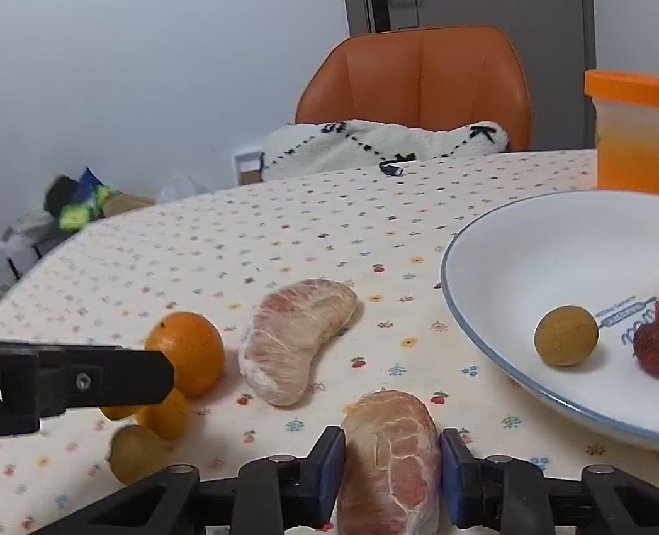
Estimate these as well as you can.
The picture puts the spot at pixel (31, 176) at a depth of 185 centimetres.
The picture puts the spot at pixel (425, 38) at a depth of 90 centimetres.
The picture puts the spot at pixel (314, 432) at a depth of 19 centimetres.
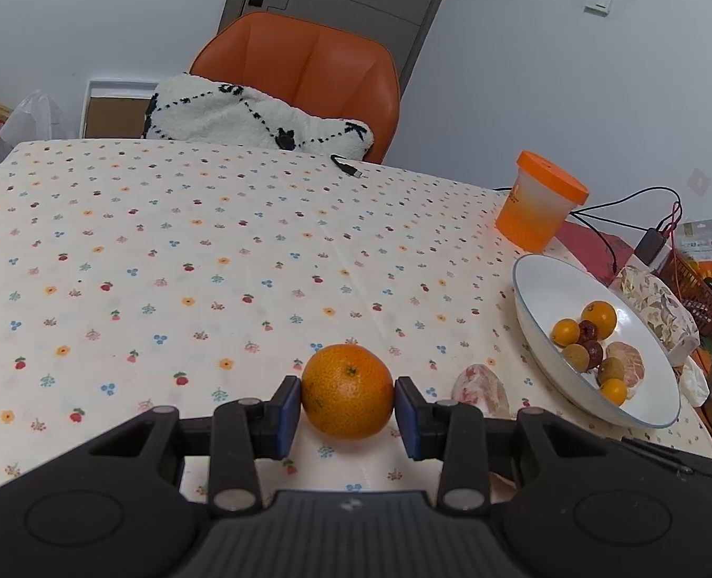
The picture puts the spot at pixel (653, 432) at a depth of 27 centimetres.
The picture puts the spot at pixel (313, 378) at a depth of 15 centimetres.
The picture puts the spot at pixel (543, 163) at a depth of 43 centimetres.
